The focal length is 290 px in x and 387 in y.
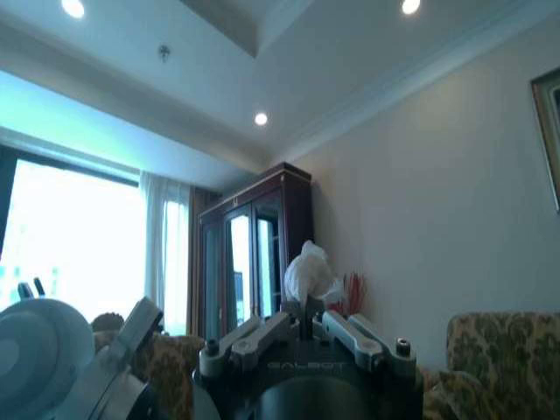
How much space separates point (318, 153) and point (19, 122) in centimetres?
262.6

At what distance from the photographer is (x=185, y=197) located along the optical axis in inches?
146.49

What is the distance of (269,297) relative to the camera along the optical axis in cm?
272.9

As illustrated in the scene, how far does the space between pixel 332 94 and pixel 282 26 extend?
2.671 feet

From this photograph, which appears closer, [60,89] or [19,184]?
[60,89]

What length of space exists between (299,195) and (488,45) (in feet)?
5.60

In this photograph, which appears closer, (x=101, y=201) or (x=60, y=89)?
(x=60, y=89)

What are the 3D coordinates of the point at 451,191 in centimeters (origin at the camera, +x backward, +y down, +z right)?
(-208.1, -13.5, 124.4)

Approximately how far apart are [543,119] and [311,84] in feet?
5.33

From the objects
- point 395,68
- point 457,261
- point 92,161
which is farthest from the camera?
point 92,161

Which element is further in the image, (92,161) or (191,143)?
(92,161)

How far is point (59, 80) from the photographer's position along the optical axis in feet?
6.70

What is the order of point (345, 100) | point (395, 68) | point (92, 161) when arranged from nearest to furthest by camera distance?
point (395, 68)
point (345, 100)
point (92, 161)

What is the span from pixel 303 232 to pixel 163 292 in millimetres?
1756

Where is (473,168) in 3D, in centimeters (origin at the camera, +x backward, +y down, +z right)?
(-200.0, -25.0, 135.2)

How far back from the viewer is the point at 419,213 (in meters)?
2.22

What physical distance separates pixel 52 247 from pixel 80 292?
43.8cm

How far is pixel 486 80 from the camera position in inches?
78.95

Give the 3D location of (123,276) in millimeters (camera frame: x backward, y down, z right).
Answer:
(-3294, 535, -1847)

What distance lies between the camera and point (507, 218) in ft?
6.01

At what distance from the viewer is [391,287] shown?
2.30m

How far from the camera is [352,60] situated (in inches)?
91.21

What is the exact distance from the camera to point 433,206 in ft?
7.07
